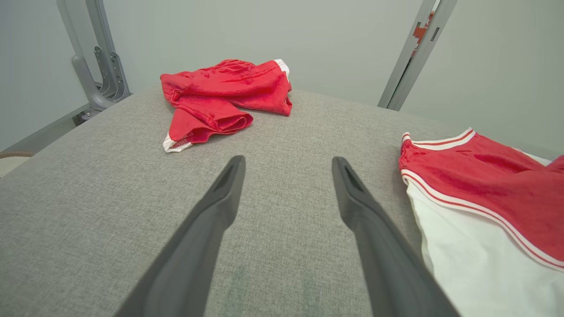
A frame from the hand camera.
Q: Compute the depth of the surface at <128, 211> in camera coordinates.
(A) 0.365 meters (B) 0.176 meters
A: B
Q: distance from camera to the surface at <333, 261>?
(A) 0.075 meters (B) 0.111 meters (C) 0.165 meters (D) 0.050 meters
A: C
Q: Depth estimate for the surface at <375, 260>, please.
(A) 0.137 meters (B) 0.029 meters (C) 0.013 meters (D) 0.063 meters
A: D
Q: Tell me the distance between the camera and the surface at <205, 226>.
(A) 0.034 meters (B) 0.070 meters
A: B
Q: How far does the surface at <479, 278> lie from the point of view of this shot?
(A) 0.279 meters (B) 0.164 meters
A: B
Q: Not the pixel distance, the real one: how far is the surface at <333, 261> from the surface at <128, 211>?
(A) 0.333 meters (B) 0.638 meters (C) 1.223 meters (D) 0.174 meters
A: D
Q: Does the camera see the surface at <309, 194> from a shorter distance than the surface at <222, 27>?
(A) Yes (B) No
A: A
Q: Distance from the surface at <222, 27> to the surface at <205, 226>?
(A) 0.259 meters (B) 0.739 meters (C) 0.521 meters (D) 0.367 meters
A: B
